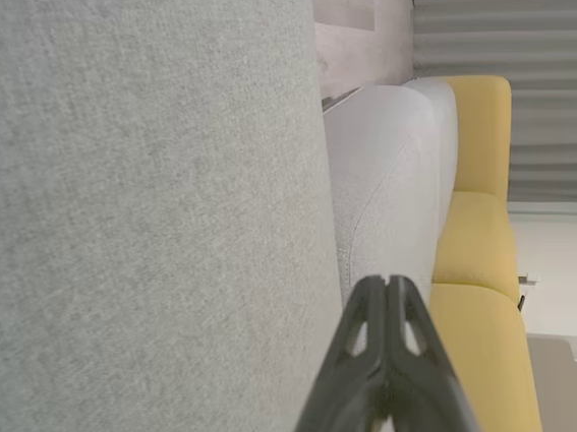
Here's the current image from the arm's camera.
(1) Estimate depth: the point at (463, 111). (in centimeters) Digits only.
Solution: 272.3
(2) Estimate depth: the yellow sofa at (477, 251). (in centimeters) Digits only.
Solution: 190.3
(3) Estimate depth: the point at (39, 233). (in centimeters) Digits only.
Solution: 13.7
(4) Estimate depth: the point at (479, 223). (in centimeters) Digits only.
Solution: 222.6
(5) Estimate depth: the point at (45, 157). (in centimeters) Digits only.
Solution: 14.0
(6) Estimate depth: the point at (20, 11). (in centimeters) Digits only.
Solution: 13.5
